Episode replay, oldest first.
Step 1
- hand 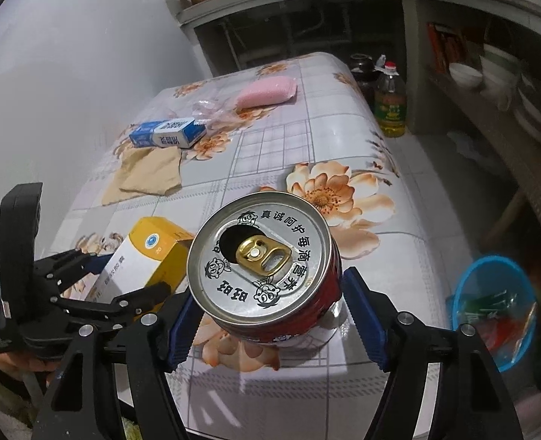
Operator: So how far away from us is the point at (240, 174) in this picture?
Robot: Maybe 262 mm.
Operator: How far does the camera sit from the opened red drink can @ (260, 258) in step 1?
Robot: The camera is 85 mm from the opened red drink can @ (260, 258) in step 1.
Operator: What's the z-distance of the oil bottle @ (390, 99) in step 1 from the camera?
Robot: Estimated at 786 mm.
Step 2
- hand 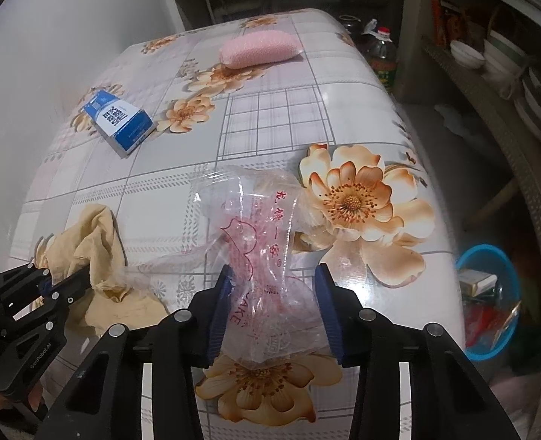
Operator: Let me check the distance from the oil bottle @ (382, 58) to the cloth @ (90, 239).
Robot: My estimate is 1004 mm.
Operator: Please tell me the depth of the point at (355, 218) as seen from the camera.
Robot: The camera is 147 mm from the point at (355, 218).
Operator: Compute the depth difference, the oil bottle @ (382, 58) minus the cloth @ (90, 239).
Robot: The oil bottle @ (382, 58) is farther by 516 mm.
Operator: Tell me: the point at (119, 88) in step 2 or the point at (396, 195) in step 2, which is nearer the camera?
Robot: That would be the point at (396, 195) in step 2.
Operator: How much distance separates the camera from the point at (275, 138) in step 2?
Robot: Estimated at 192 mm.
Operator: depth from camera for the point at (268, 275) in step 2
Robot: The camera is 126 mm from the point at (268, 275) in step 2.
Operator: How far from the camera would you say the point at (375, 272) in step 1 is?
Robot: Roughly 152 mm.
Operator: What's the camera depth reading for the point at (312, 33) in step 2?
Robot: 300 mm, roughly.
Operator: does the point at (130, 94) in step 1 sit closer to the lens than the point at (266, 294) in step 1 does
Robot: nope
